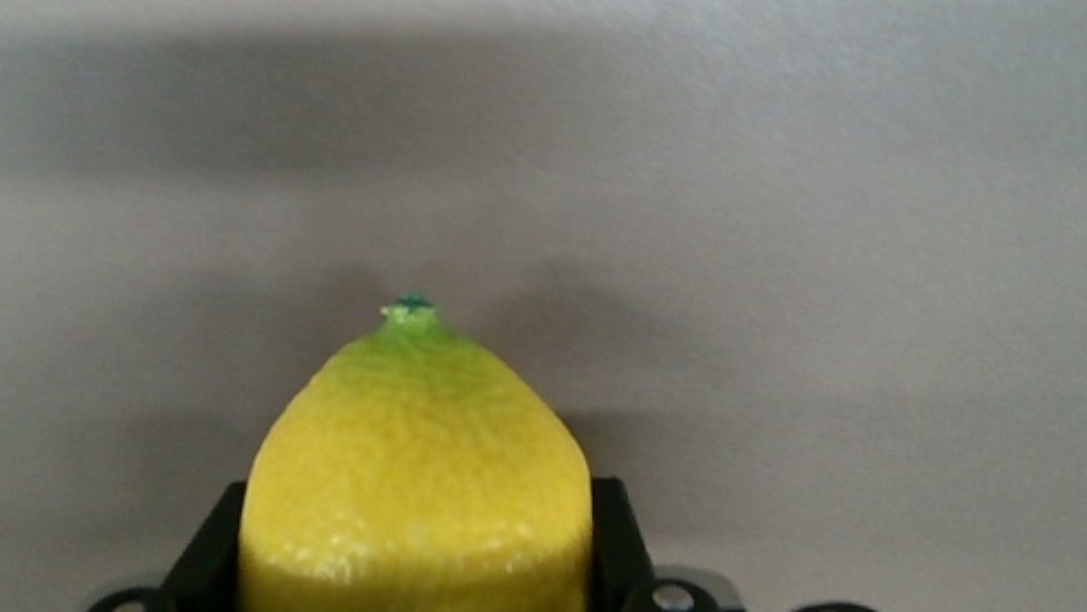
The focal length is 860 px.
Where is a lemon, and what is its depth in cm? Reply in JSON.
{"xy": [415, 519], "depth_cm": 11.5}
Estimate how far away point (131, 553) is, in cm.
18.7
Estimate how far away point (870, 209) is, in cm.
16.5
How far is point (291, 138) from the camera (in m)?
0.167
